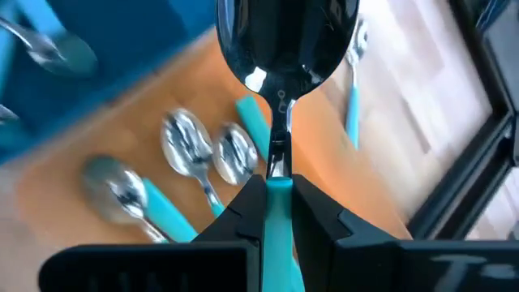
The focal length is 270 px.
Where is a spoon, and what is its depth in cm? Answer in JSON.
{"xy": [184, 136], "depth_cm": 21.1}
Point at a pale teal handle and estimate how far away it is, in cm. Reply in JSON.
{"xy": [165, 215], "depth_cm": 20.9}
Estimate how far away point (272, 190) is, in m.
0.092
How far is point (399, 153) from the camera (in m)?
0.322
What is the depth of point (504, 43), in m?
0.356
